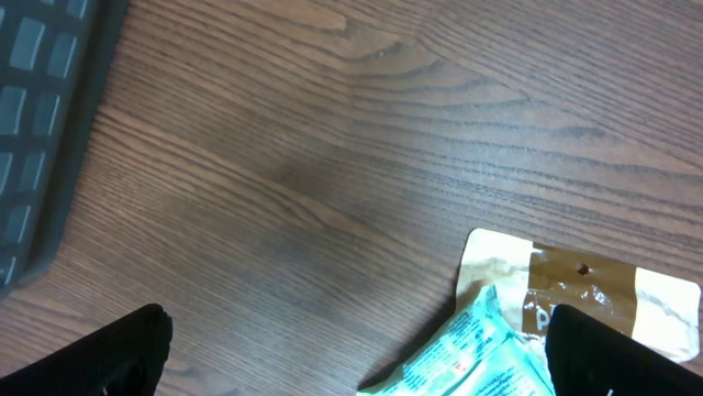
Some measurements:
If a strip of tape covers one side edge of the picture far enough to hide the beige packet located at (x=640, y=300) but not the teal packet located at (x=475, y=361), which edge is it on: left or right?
right
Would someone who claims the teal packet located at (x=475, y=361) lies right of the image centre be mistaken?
no
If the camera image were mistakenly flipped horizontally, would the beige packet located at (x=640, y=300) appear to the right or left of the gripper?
left
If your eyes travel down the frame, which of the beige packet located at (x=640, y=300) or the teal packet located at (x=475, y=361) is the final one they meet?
the teal packet
